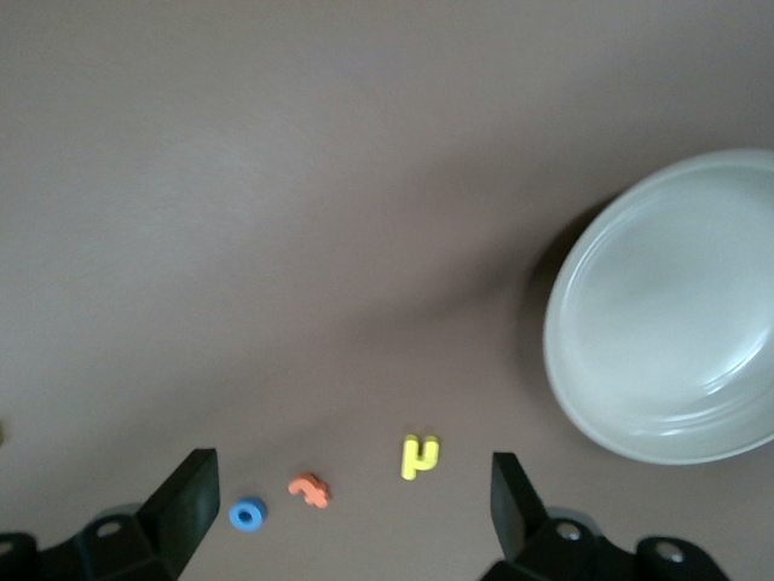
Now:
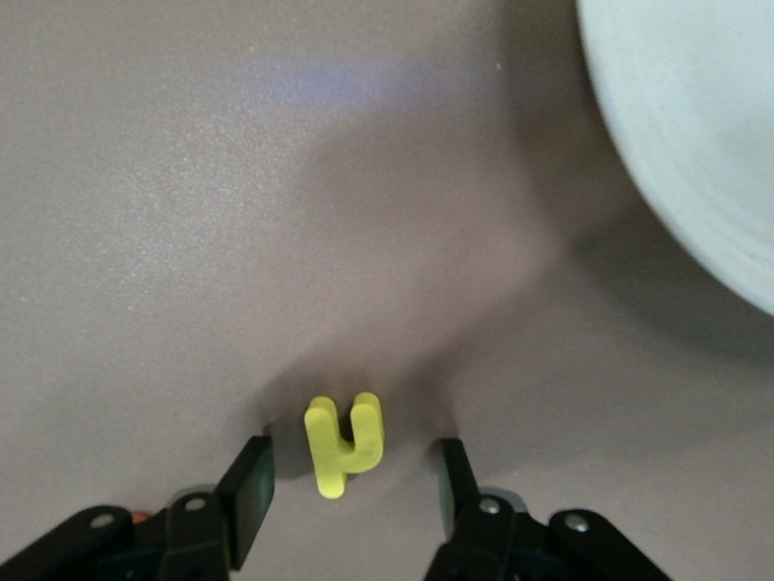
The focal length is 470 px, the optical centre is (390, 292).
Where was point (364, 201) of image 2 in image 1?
[451, 359]
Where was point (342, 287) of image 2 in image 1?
[433, 390]
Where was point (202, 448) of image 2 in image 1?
[350, 448]
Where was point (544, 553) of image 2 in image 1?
on the gripper
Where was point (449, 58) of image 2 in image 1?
[496, 314]
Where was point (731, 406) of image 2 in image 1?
[583, 463]
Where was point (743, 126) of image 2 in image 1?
[600, 361]
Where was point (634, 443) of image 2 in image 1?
[542, 473]
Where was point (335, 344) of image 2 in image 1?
[424, 412]
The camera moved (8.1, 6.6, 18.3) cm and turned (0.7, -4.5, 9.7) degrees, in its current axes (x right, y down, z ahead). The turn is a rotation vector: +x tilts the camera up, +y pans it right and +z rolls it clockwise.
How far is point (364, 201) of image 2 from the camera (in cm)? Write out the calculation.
Same point in image 1: (451, 359)
Lens distortion: small
Corrected for the turn = (451, 359) rotated by (-0.7, 4.5, -9.7) degrees = (500, 351)
Parallax in y = 351 - 201 = 150 px
Pixels from centre = 351 - 292 = 59 px
Depth = (focal length * move down - pixels from centre * move ahead) / parallax = (470 * 6.6 - 59 * 18.3) / 150 = (3102 - 1079.7) / 150 = 2022.3 / 150 = 13.5 cm
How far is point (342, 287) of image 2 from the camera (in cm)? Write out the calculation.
Same point in image 1: (433, 390)
Lens distortion: small
Corrected for the turn = (433, 390) rotated by (-0.7, 4.5, -9.7) degrees = (487, 385)
Parallax in x = 487 - 342 = 145 px
Pixels from centre = 487 - 390 = 97 px
Depth = (focal length * move right - pixels from centre * move ahead) / parallax = (470 * 8.1 - 97 * 18.3) / 145 = (3807 - 1775.1) / 145 = 2031.9 / 145 = 14.0 cm
